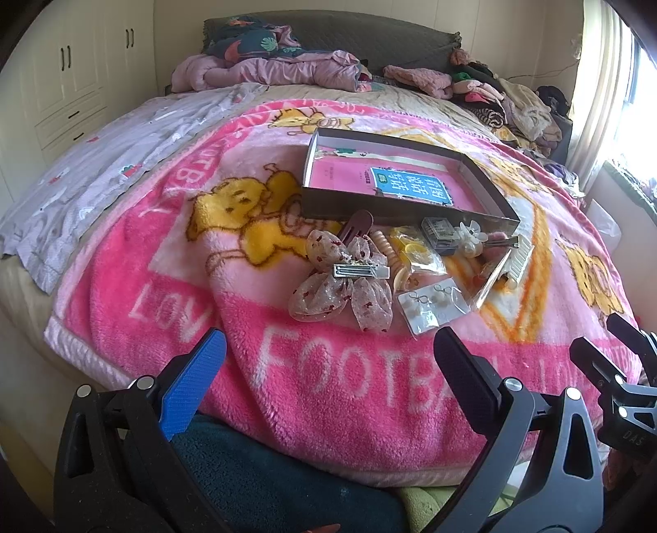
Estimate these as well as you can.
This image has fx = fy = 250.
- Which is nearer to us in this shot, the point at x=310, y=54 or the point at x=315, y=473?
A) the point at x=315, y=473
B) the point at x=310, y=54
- A
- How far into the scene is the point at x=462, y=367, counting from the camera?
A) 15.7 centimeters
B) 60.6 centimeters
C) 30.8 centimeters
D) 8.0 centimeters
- D
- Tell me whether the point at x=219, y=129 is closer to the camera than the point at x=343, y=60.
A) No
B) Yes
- B
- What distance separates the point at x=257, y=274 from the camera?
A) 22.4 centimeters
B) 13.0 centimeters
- A
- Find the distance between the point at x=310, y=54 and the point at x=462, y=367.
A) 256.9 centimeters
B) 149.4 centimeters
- B
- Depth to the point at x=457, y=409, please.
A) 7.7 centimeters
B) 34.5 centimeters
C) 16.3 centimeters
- C
